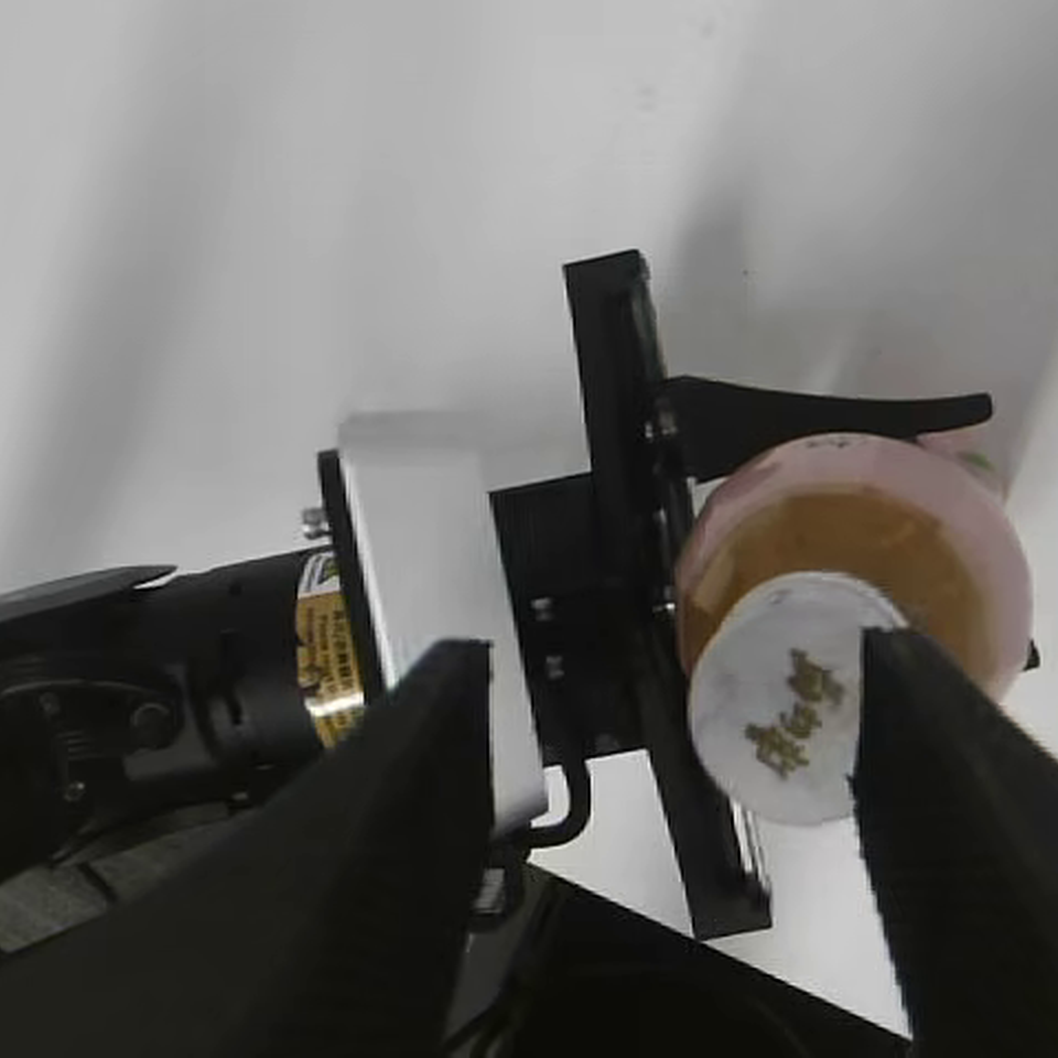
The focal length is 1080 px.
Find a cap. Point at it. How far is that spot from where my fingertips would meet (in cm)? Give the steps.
Where the fingertips would meet: pixel (676, 716), depth ≈ 12.1 cm
Cap: pixel (781, 702), depth ≈ 12.9 cm
Forward = object depth − fingertip depth = 12.9 − 12.1 = 0.8 cm
Right of the fingertips ≈ 1.2 cm
Down from the fingertips ≈ 0.0 cm
Straight-line distance = √(forward² + right² + down²) = √(0.8² + 1.2² + 0.0²) = 1.4 cm
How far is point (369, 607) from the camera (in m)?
0.160
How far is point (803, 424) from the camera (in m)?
0.225
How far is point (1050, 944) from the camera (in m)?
0.067
